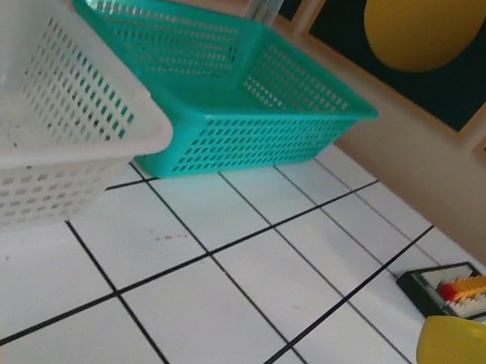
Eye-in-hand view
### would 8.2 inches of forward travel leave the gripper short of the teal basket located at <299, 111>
yes

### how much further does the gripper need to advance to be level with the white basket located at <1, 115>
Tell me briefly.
Approx. 12.5 inches.

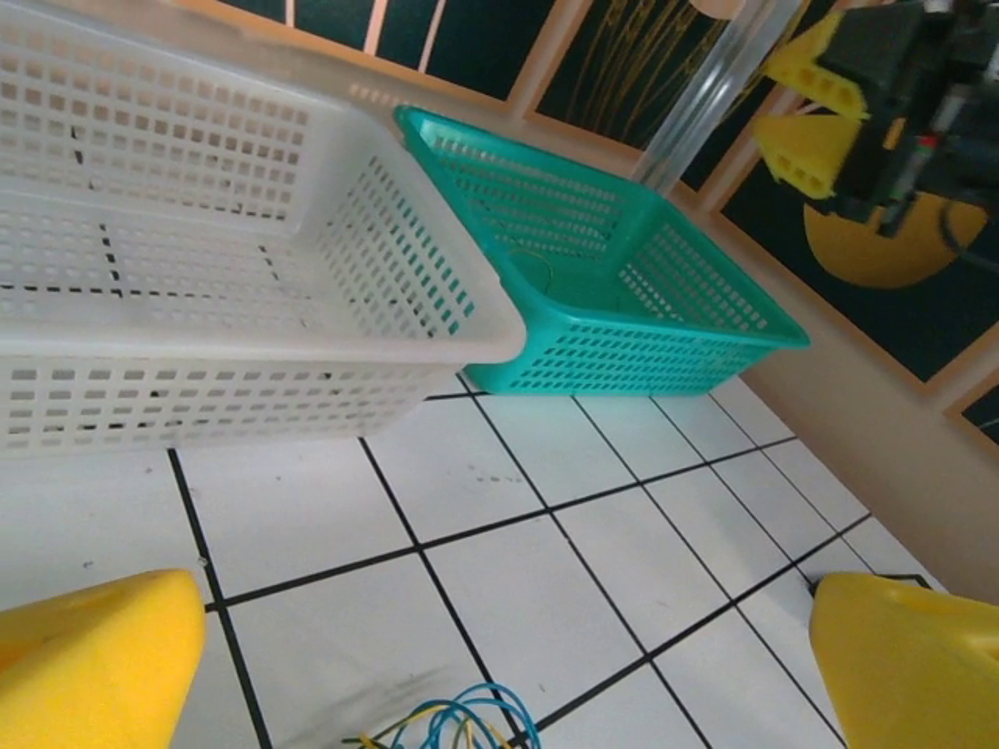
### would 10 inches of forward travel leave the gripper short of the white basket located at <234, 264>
yes

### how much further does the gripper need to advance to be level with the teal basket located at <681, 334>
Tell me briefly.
Approx. 12.9 inches.

